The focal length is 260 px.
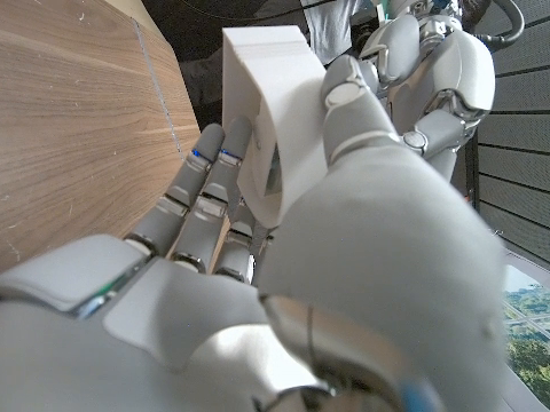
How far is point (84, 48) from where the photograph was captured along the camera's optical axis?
34.2cm

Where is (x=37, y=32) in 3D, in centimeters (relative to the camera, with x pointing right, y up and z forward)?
(-26.8, 18.1, 26.9)

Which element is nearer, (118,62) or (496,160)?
(118,62)

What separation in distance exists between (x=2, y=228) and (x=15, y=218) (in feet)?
0.044

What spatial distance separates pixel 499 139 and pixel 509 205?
598mm

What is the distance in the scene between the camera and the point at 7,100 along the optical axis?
219mm

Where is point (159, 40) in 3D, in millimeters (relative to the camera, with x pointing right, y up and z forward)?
(-293, 385, 633)

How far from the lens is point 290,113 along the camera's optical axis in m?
0.119

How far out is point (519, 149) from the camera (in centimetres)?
248.4

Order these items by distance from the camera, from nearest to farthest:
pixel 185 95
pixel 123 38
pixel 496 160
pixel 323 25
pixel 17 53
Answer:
pixel 17 53 < pixel 123 38 < pixel 185 95 < pixel 323 25 < pixel 496 160

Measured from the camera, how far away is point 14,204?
0.667ft

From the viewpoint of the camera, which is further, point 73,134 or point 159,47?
point 159,47

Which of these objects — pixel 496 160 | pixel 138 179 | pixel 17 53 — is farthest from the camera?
pixel 496 160

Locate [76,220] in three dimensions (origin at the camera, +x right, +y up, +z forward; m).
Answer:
(-0.222, -0.015, 0.264)

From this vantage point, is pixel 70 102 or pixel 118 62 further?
pixel 118 62

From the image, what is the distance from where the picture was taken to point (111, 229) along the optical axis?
314mm

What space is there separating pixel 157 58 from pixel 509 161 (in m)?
3.140

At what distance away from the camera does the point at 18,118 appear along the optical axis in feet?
0.738

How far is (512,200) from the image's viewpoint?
2.668m

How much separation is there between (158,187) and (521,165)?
314.2 centimetres

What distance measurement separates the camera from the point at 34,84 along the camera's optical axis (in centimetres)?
25.1

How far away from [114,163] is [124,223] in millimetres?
83

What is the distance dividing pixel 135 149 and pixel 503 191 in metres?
3.374
